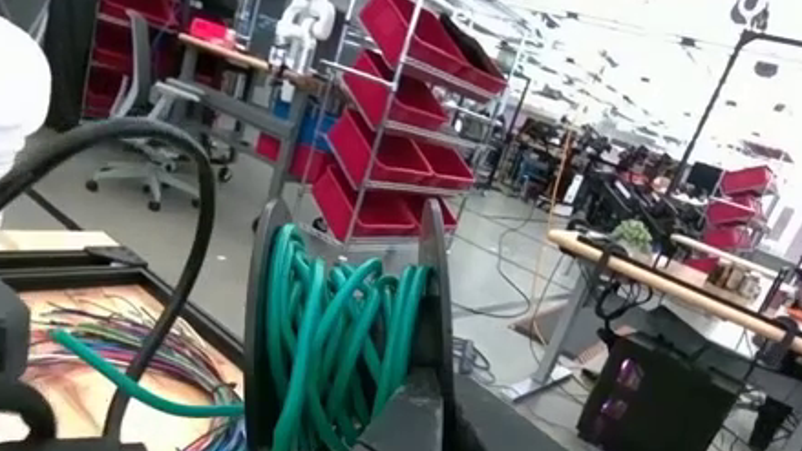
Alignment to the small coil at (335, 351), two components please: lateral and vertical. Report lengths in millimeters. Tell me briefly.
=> Roughly 20 millimetres to the left and 8 millimetres up.
